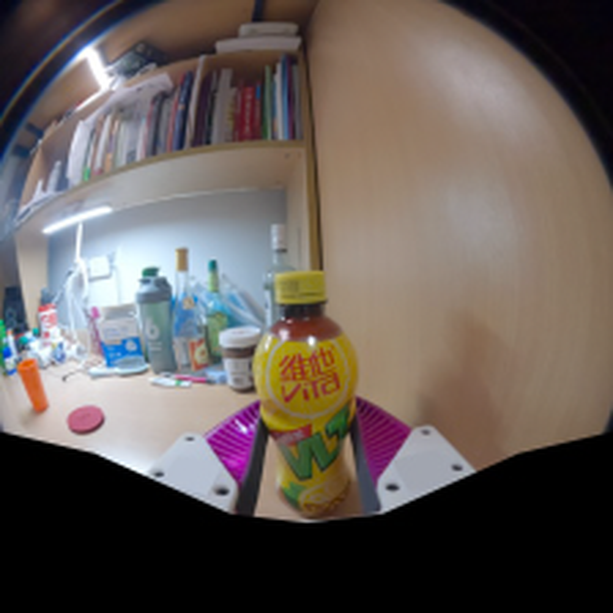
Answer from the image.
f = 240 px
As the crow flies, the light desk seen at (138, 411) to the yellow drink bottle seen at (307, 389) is 14.8 in.
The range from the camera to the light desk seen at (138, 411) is 11.7 in.
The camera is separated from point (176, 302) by 18.1 in.
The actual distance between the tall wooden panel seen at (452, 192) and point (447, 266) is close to 2.2 in.
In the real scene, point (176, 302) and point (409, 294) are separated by 17.8 in, point to point.
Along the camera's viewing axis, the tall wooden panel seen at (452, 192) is 5.1 in out.
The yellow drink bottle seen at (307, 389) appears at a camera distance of 4.1 in.
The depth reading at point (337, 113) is 10.9 in.
